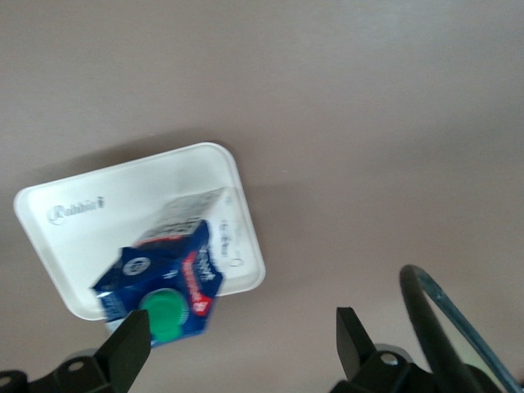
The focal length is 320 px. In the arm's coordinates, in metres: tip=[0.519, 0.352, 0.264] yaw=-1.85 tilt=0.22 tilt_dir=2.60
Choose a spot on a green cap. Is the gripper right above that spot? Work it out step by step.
Green cap: pixel (166, 306)
Going straight down, the gripper lands at: (265, 177)
Offset right in the image ≈ -0.063 m
Offset up in the image ≈ -0.039 m
Image right, in the arm's axes = (cos(yaw), sin(yaw)) = (cos(-1.85), sin(-1.85)) = (-0.276, -0.961)
Image up, in the arm's axes = (-sin(yaw), cos(yaw)) = (0.961, -0.276)
Move = offset right × image right + offset up × image up = -0.063 × (-0.276, -0.961) + (-0.039) × (0.961, -0.276) = (-0.020, 0.071) m
Target = tip + move = (0.519, 0.352) + (-0.020, 0.071) = (0.499, 0.423) m
Distance to move = √((-0.020)² + 0.071²) = 0.074 m
Lined up (within 0.02 m)? 0.074 ≥ 0.02, so no
